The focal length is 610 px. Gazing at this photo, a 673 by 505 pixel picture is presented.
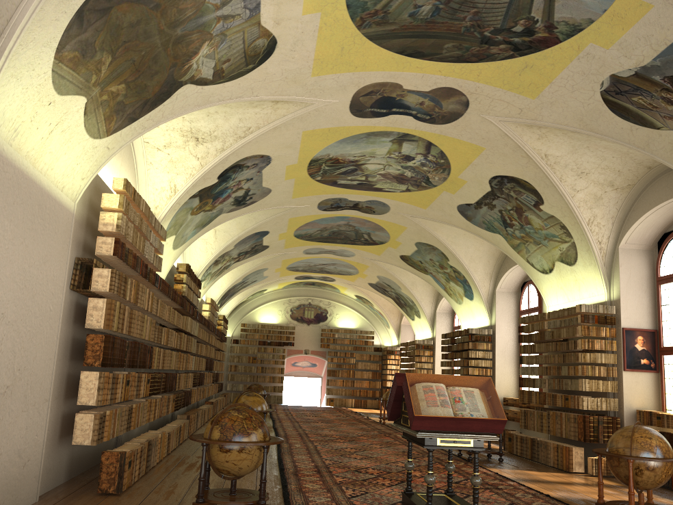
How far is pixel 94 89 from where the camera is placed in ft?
25.4

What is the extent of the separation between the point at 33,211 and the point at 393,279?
23.3 m

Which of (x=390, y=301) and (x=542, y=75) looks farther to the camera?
(x=390, y=301)

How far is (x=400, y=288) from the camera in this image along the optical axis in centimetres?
3034

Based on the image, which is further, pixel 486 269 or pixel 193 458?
pixel 486 269

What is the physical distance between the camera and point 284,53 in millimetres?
10006

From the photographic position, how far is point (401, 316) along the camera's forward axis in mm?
37512

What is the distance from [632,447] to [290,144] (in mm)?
9338

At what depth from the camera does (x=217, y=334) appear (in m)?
29.3

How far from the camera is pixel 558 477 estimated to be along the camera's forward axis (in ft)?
41.7

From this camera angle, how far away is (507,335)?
863 inches

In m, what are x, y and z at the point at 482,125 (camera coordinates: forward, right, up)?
(13.06, 3.13, 2.71)

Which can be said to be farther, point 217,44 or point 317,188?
point 317,188

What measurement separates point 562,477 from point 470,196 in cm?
763

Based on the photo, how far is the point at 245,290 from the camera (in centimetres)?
3587

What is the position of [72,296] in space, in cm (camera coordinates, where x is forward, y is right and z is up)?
(934, -408, -68)

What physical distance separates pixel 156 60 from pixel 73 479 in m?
6.74

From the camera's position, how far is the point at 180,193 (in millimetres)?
13437

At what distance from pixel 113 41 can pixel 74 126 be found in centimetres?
128

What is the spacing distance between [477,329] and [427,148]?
30.5 feet

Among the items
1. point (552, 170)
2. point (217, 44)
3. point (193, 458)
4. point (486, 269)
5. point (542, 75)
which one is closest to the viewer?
point (217, 44)

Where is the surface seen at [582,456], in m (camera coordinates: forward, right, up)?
(13.50, 5.52, -4.58)

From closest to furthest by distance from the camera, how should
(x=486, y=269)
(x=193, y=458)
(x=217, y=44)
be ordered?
(x=217, y=44)
(x=193, y=458)
(x=486, y=269)
